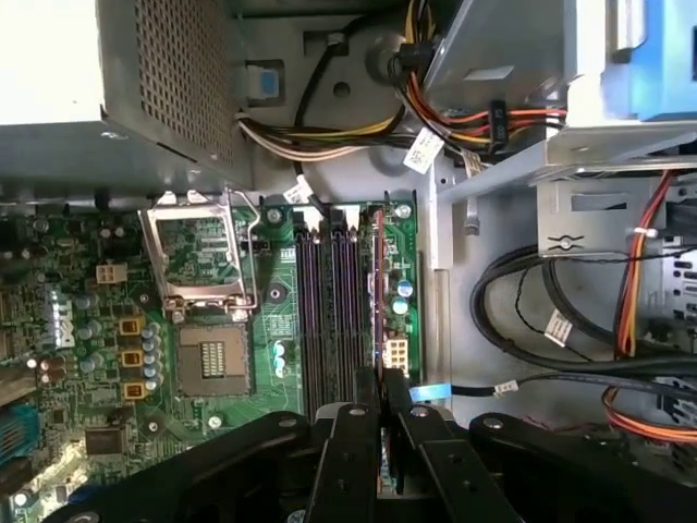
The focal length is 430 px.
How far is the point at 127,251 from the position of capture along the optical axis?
241 mm

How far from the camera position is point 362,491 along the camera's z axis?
0.254 feet

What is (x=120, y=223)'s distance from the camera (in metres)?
0.241

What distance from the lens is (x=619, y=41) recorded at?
0.093 metres

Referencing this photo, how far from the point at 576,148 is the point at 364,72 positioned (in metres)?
0.163

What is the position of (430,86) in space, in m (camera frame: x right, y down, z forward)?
(0.037, -0.081, 0.193)

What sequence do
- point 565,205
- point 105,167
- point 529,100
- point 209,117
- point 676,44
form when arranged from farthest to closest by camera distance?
point 529,100 → point 565,205 → point 209,117 → point 105,167 → point 676,44

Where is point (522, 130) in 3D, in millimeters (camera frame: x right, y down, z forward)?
(89, -70, 221)

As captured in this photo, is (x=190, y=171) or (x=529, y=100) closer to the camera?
(x=190, y=171)

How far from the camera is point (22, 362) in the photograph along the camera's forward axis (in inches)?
9.59

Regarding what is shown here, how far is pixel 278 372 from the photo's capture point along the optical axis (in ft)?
0.811

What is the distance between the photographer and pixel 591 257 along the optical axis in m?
0.201

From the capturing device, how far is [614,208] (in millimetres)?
198

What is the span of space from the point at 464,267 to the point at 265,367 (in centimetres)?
13.1

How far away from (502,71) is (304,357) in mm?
172

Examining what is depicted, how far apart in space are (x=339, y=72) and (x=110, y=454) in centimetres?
25.9

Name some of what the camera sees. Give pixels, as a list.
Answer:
- ram (379, 315)

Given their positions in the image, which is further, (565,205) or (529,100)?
(529,100)
